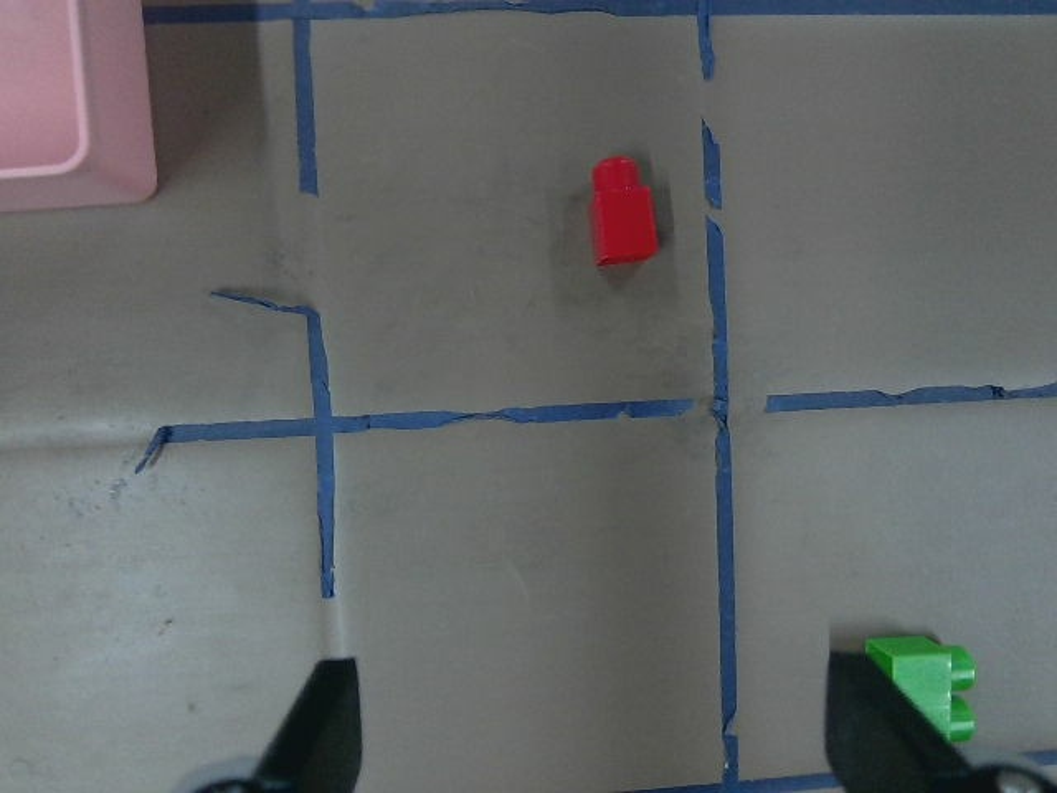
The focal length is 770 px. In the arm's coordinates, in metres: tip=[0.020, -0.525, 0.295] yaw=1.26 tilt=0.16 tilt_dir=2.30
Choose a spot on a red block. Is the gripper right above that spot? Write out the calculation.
Red block: pixel (621, 207)
Going straight down, the gripper lands at: (513, 507)
Offset right in the picture ≈ 0.061 m
Offset up in the picture ≈ 0.170 m
Picture right, in the arm's axes = (cos(yaw), sin(yaw)) = (cos(1.26), sin(1.26)) = (0.306, 0.952)
Picture up, in the arm's axes = (-sin(yaw), cos(yaw)) = (-0.952, 0.306)
Move = offset right · picture right + offset up · picture up = 0.061 · (0.306, 0.952) + 0.170 · (-0.952, 0.306) = (-0.143, 0.110) m
Target = tip + move = (0.020, -0.525) + (-0.143, 0.110) = (-0.123, -0.415) m
Distance to move = √((-0.143)² + 0.110²) = 0.180 m
Lined up (within 0.02 m)? 0.180 ≥ 0.02, so no
